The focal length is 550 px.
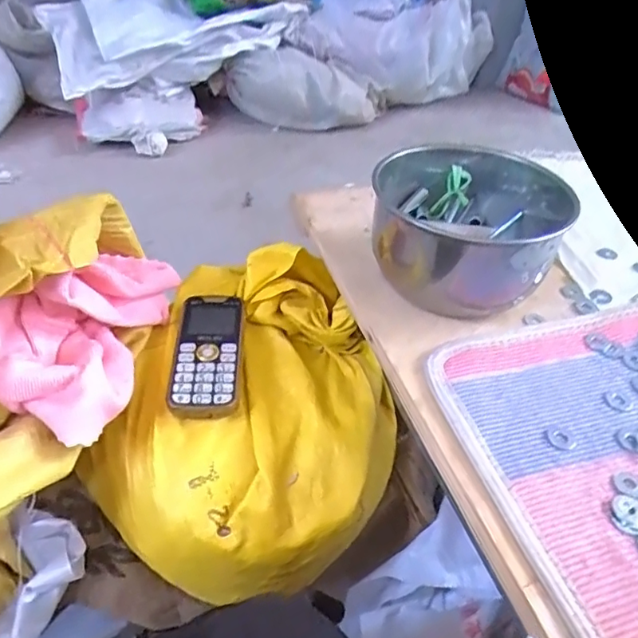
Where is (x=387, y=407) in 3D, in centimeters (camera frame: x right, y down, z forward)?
(6.3, 8.2, 50.6)

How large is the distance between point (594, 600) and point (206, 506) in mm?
265

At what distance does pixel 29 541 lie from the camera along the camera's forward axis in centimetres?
46.5

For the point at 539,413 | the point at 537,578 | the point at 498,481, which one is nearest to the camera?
the point at 537,578

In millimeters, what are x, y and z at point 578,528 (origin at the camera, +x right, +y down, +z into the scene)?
(153, 124, 323)

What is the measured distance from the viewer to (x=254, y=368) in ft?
1.637

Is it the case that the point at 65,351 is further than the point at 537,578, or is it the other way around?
the point at 65,351

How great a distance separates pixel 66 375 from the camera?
408mm

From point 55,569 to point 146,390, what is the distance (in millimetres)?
158

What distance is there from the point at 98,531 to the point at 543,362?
403 mm

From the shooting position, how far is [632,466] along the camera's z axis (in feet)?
1.180

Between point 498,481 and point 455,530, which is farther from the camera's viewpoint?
point 455,530

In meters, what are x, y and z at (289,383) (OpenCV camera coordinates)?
(-0.027, 0.058, 0.486)

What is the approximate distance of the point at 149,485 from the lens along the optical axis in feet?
1.402

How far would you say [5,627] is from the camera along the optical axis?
46.2cm

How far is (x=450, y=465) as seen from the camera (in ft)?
1.180

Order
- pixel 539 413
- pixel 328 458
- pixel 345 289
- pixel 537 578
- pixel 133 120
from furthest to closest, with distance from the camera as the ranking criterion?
pixel 133 120 → pixel 345 289 → pixel 328 458 → pixel 539 413 → pixel 537 578

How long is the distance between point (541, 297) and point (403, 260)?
134 mm

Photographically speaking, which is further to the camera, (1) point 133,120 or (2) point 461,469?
(1) point 133,120

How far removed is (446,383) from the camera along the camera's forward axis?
0.403 m

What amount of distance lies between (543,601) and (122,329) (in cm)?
38.0

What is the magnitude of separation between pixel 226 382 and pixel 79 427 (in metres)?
0.117

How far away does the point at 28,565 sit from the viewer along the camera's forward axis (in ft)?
1.554
